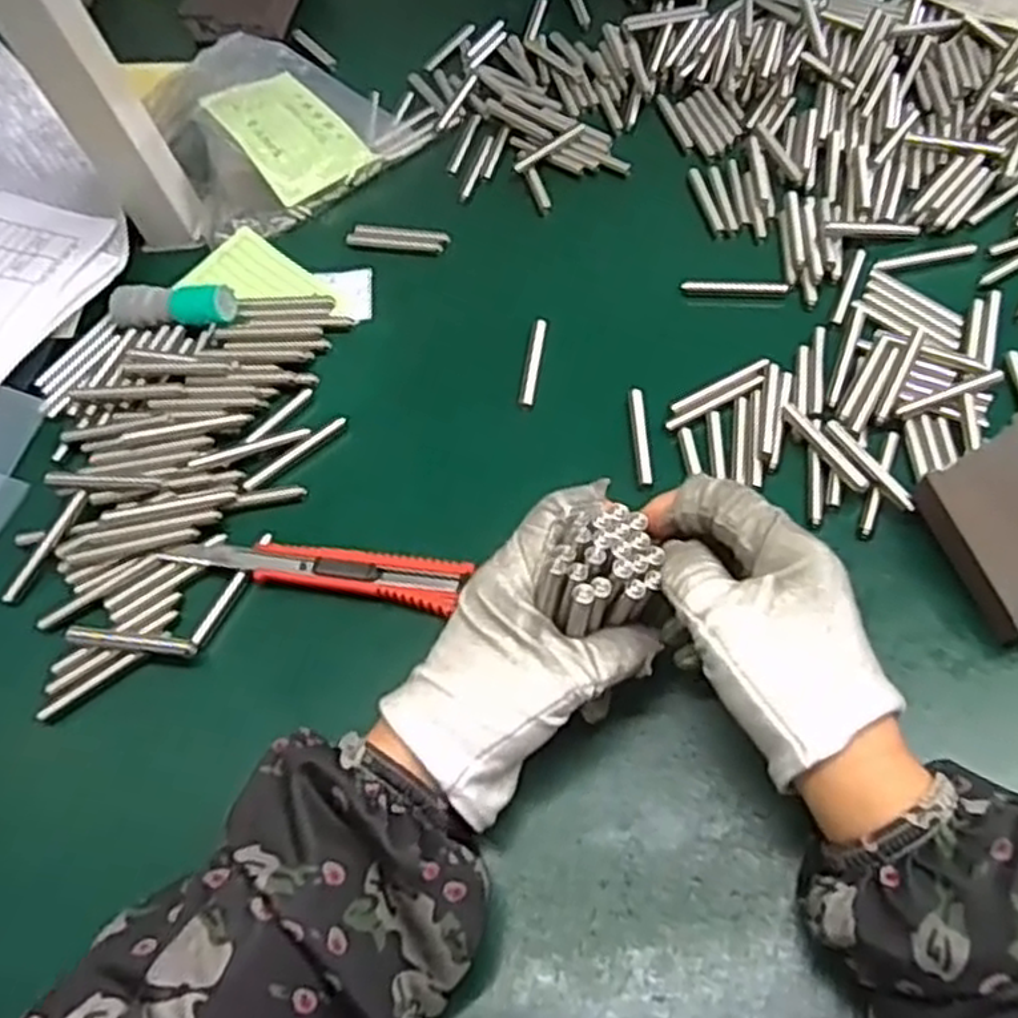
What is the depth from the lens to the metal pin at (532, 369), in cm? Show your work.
Opposite edges: (541, 318), (524, 408)
True size parallel to the image plane ≈ 4.9 cm
Apparent size = sqrt((541 - 524)^2 + (408 - 318)^2) = 92 px
Focal length ≈ 910 px
Depth = focal length * true size / apparent size = 910 * 4.9 / 92 = 48.5 cm
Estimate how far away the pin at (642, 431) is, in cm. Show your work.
Opposite edges: (634, 388), (645, 487)
True size parallel to the image plane ≈ 4.9 cm
Apparent size = sqrt((645 - 634)^2 + (487 - 388)^2) = 100 px
Depth = focal length * true size / apparent size = 910 * 4.9 / 100 = 44.6 cm
